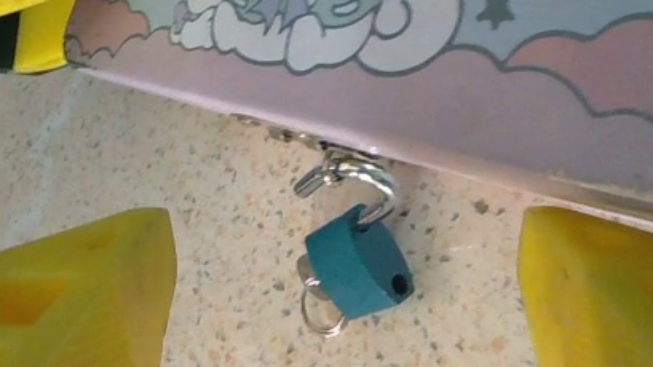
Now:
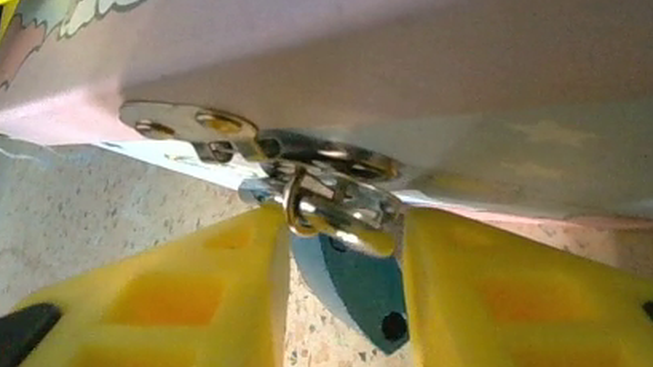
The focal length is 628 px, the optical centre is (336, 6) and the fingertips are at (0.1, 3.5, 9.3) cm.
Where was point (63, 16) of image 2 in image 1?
[169, 23]
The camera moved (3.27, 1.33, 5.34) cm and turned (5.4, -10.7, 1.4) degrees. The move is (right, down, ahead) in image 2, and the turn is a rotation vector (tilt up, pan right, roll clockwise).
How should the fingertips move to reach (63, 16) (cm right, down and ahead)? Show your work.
Same point in image 1: (169, 23)
Lens distortion: small
Corrected for the turn = (169, 23) rotated by (-5.4, 10.7, -1.4) degrees = (290, 84)
Parallax in x = 290 - 63 = 227 px
Pixels from centre = 290 - 336 = -46 px
Depth = (focal length × move right - pixels from centre × move ahead) / parallax = (628 × 3.27 - (-46) × 5.34) / 227 = (2053.56 - (-245.64)) / 227 = 2299.2 / 227 = 10.1 cm
Right of the camera = (x - centre x) × depth / focal length = (63 - 336) × 10.1 / 628 = -4.4 cm
Down from the camera = (y - centre y) × depth / focal length = (16 - 6) × 10.1 / 628 = 0.2 cm
From the fingertips = (right, down, depth) - fingertips = (-4.4, 0.2, 10.1) - (0.1, 3.5, 9.3) = (-4.5, -3.3, 0.8) cm
Would closing now pinch that exact spot? no
